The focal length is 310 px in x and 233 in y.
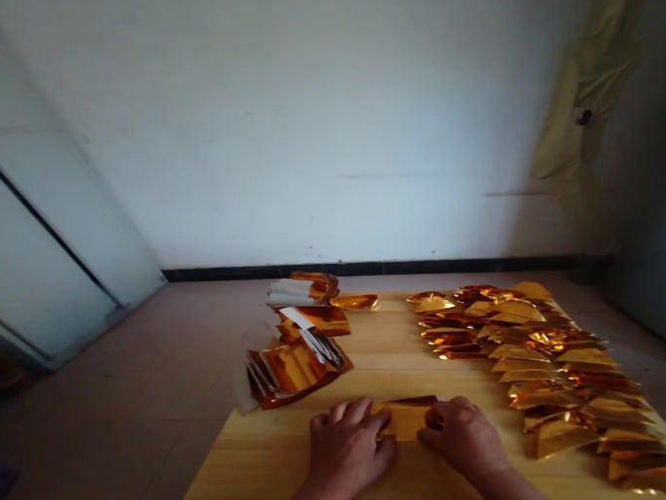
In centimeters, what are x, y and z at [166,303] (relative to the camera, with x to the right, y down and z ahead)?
(-97.3, 43.7, 194.6)

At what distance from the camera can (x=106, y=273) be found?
166.1 cm

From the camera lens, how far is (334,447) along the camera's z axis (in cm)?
32.6

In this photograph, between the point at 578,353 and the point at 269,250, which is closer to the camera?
the point at 578,353

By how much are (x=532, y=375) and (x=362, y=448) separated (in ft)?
0.978

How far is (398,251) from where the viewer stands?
5.446 ft

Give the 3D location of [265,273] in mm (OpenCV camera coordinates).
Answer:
(-419, 213, 2059)

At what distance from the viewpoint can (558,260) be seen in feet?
5.219

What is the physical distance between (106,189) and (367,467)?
185.1cm

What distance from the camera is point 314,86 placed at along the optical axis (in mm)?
1439

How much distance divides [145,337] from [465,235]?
178.3 cm

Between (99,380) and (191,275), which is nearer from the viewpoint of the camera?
(99,380)

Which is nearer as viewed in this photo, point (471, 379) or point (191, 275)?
point (471, 379)

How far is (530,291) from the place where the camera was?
63.8cm

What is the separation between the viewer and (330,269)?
187.6 centimetres

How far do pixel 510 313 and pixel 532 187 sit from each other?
1.167 metres

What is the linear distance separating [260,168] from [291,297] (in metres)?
1.171

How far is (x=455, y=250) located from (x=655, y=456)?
4.702ft

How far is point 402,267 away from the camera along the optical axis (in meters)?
1.864

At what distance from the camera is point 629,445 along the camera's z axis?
0.291 m

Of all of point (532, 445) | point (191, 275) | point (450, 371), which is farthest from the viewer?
point (191, 275)

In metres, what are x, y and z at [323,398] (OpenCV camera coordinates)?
(-0.015, 0.302, 0.443)

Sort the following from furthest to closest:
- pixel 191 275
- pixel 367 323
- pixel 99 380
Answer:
1. pixel 191 275
2. pixel 99 380
3. pixel 367 323
